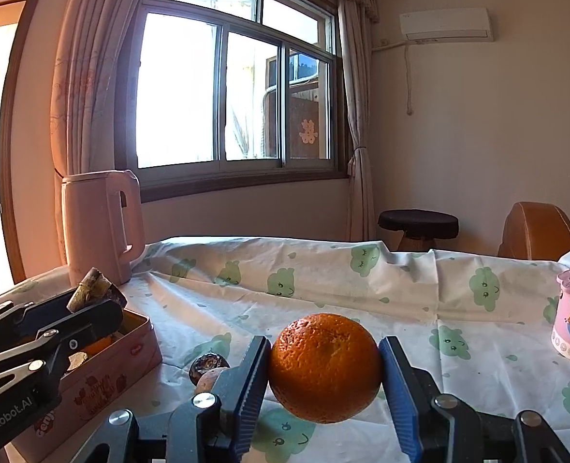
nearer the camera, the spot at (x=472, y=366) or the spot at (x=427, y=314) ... The spot at (x=472, y=366)
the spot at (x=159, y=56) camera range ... 48.8 inches
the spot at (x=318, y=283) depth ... 16.0 inches
